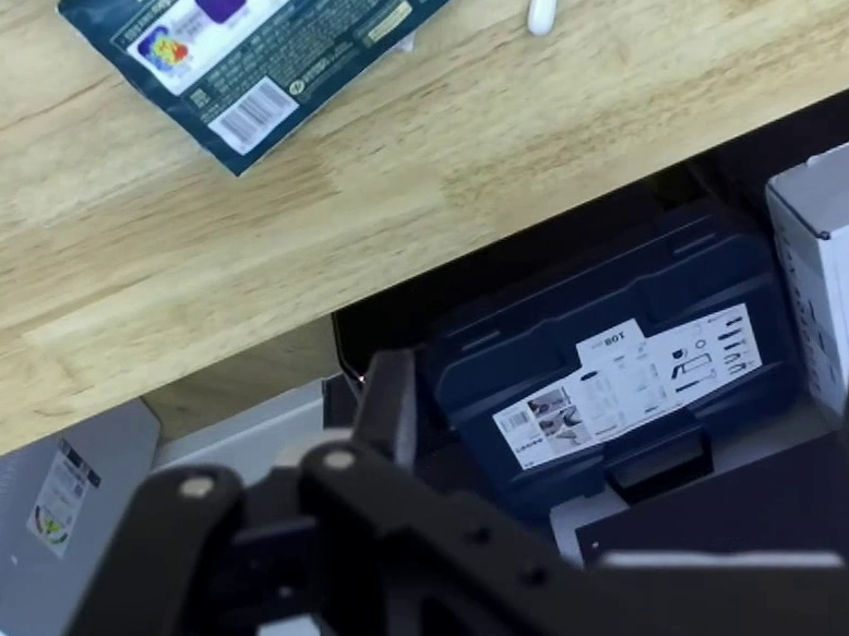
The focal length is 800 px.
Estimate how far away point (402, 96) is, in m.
0.43
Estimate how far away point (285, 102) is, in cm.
39.6
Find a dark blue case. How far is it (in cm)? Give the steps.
Position in the image: (690, 266)
Edges: (460, 440), (782, 290)
Span in pixels = sqrt((782 - 460)^2 + (440 - 290)^2) = 355 px
True span: about 37.5 cm
Depth = focal length * true span / span in pixels = 800 * 37.5 / 355 = 84.5 cm
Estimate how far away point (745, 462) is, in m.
0.94
